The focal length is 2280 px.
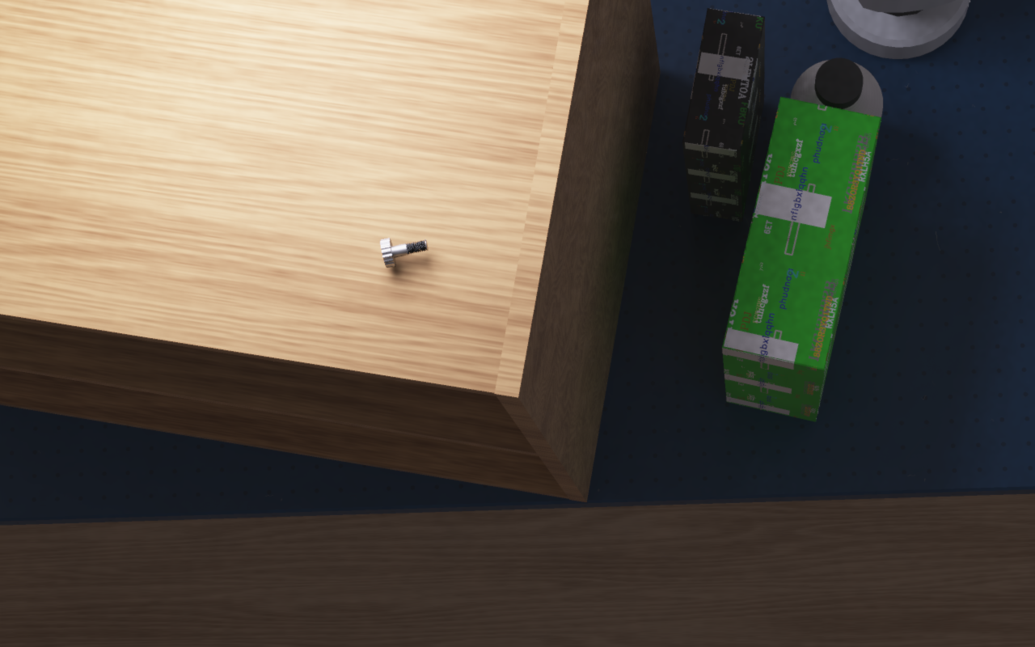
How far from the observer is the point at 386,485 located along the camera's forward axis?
5.187 ft

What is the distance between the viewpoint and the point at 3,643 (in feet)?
7.588

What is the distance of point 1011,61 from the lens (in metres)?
1.592

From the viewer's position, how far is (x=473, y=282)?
1129 millimetres

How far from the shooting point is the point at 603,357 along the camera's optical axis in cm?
152.3

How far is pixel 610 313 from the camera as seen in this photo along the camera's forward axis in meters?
1.526

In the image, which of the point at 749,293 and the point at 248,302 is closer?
the point at 248,302

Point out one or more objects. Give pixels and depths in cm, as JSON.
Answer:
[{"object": "box", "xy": [798, 257], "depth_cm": 136.7}]

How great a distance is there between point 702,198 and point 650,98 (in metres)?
0.082

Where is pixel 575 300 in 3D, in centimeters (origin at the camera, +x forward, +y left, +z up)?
(130.0, -3.3, 1.3)

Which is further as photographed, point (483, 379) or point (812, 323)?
point (812, 323)

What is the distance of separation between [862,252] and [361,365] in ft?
1.820

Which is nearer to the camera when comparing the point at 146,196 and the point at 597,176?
the point at 146,196

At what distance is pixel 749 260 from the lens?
1370mm

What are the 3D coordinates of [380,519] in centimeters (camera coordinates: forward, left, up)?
(229.7, 13.8, -19.8)

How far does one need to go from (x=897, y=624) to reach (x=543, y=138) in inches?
47.53

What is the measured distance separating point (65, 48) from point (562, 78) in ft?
0.847

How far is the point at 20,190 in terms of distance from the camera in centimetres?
116.3
